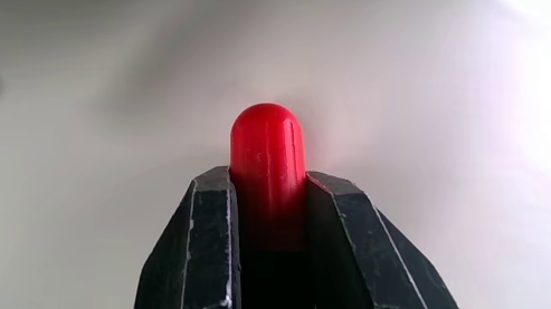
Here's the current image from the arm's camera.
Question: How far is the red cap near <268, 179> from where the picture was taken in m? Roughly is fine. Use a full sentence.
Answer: The red cap near <268, 179> is at a depth of 0.09 m.

